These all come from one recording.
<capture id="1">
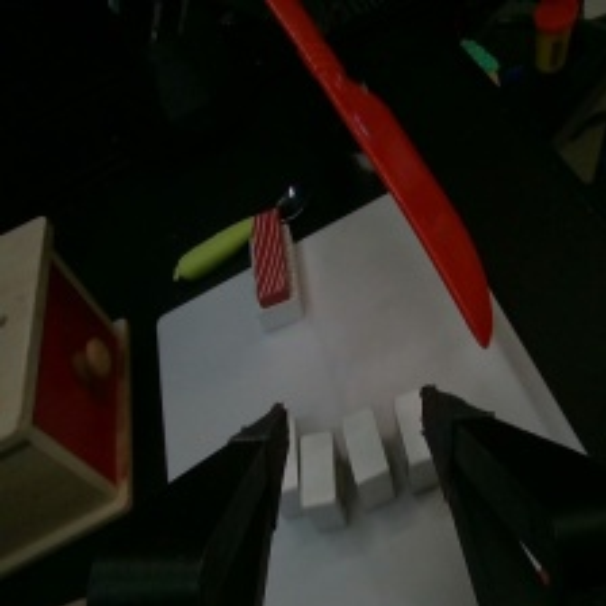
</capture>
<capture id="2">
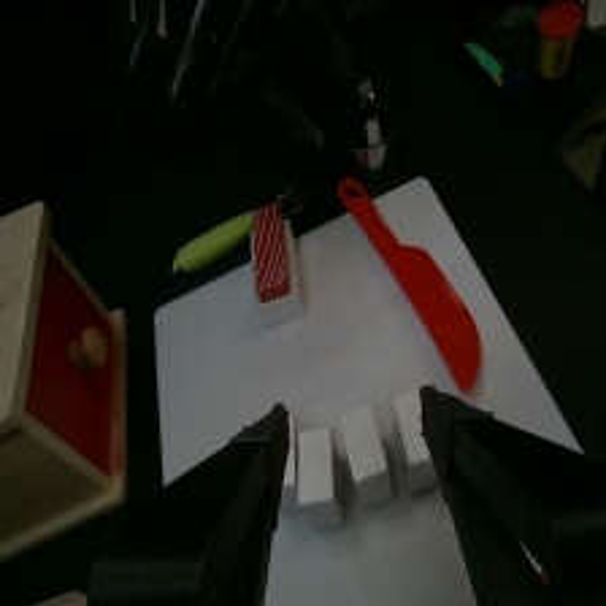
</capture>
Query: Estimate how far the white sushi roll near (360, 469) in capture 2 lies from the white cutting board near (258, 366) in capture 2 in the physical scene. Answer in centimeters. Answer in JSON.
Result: {"answer_cm": 12.9}
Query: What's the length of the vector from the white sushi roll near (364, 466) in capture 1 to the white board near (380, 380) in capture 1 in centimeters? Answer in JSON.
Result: {"answer_cm": 7.8}
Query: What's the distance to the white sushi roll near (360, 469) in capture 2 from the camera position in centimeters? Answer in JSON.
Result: {"answer_cm": 25.0}
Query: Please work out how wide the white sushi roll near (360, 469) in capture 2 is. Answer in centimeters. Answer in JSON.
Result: {"answer_cm": 2.0}
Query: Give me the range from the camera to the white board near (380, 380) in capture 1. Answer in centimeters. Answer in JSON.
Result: {"answer_cm": 32.2}
